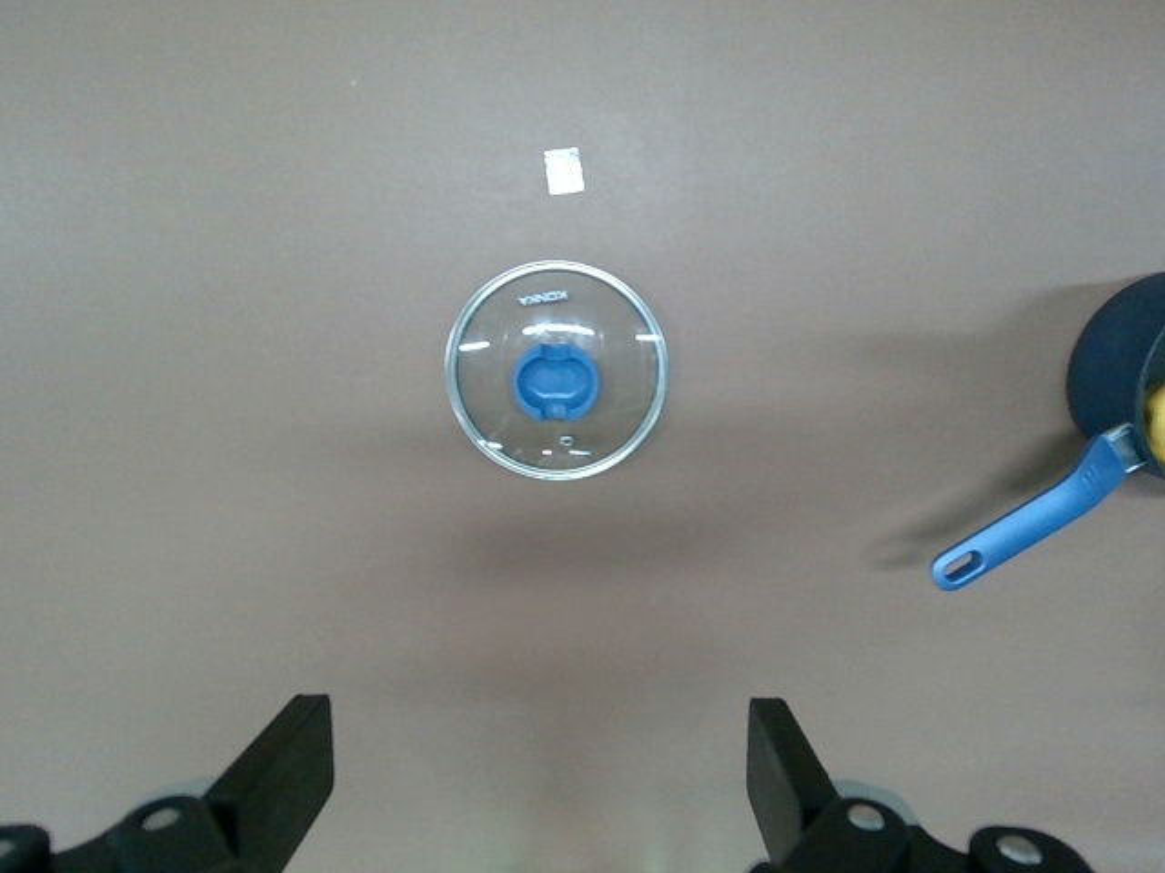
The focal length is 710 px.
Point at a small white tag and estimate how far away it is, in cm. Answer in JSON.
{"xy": [565, 162], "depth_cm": 51.5}
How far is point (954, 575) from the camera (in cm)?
49.4
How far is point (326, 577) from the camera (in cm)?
58.9
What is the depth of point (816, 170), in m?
0.52
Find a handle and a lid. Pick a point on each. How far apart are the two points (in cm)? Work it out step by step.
Handle: at (1111, 455), depth ≈ 49.1 cm
Lid: at (556, 353), depth ≈ 49.8 cm
Difference in the image plane ≈ 39.6 cm
Depth difference = 49.8 − 49.1 = 0.7 cm
Total distance = √(difference in the image plane² + depth difference²) = √(39.6² + 0.7²) = 39.6 cm
